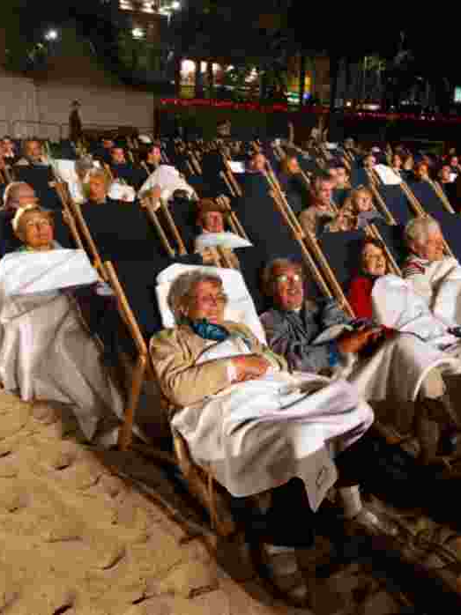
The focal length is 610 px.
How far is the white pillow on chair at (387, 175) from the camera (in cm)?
772.3
